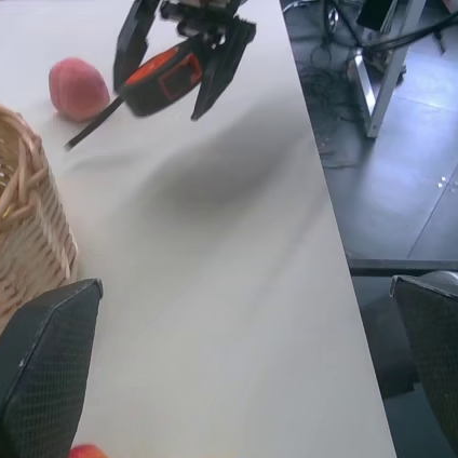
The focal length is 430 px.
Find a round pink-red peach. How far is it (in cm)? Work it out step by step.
Location: (78, 89)
Edge pixels: (52, 102), (103, 76)
Apparent size = sqrt((103 - 52)**2 + (102 - 76)**2) = 57 px
Real size ~ 5.7 cm
Depth = focal length * real size / apparent size = 430 * 5.7 / 57 = 43.0 cm
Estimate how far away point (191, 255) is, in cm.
31.0
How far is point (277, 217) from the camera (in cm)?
33.3
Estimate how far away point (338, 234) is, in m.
0.32
